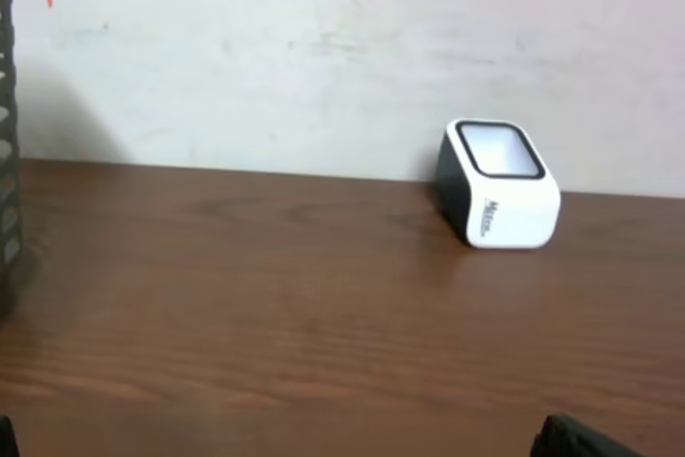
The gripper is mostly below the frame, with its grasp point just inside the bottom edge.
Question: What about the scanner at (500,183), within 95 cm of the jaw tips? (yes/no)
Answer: Yes

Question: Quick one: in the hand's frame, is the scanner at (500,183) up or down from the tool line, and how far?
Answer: Down: 7.8 cm

